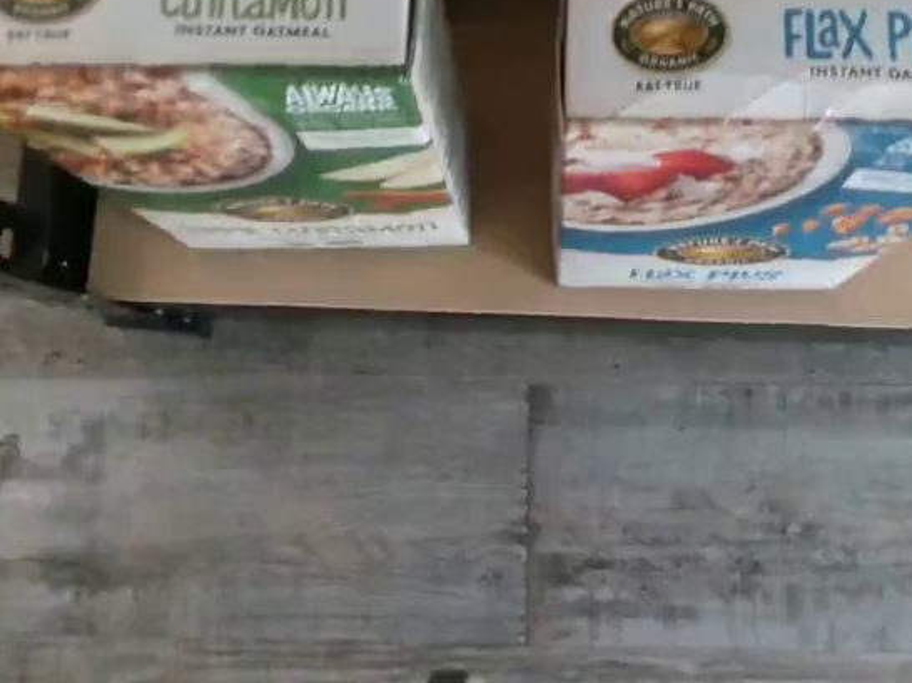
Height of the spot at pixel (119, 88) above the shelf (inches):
7.8
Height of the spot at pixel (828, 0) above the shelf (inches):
8.0
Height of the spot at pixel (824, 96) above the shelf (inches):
8.1
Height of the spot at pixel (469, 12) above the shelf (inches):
0.0
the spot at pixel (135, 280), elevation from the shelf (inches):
0.0
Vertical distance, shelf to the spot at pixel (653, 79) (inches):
8.0
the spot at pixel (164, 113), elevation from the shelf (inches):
7.2
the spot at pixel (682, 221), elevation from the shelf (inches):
4.6
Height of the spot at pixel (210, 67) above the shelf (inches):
8.0
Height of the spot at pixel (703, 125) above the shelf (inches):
8.0
